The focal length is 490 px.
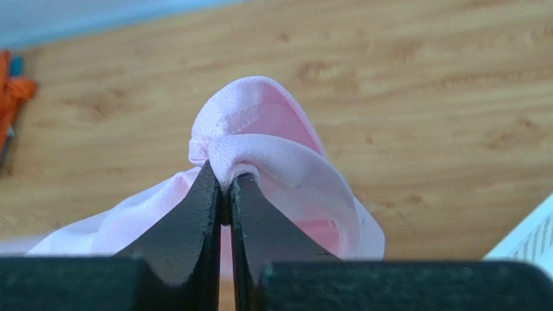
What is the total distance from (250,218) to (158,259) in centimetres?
2.6

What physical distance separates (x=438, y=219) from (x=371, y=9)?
0.965 feet

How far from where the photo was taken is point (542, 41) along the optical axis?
1.875ft

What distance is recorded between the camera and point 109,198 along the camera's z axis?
0.62 m

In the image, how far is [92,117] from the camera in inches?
27.20

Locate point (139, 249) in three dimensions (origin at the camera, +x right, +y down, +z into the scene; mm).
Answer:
(-23, 16, 82)

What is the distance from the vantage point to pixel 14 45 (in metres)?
0.81

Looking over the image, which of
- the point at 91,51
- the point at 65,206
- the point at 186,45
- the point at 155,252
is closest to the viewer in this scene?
the point at 155,252

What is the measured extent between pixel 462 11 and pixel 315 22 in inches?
7.22

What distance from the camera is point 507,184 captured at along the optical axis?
51.4 cm

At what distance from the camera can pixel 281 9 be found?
2.268 ft

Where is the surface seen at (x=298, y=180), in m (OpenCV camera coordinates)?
(0.006, 0.007, 0.151)

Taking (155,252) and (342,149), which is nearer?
(155,252)

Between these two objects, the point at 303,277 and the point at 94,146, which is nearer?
the point at 303,277

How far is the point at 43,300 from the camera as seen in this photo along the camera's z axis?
3.2cm

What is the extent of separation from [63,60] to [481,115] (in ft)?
2.02

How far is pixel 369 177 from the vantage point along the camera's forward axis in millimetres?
551

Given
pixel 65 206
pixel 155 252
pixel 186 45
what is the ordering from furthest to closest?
pixel 186 45 > pixel 65 206 > pixel 155 252

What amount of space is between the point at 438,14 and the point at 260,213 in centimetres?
59.2

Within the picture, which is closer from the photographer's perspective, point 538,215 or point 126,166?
point 538,215

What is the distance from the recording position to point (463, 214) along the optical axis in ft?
1.68

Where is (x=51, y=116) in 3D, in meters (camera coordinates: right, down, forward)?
(-0.341, -0.059, 0.710)

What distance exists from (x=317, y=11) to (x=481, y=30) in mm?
209
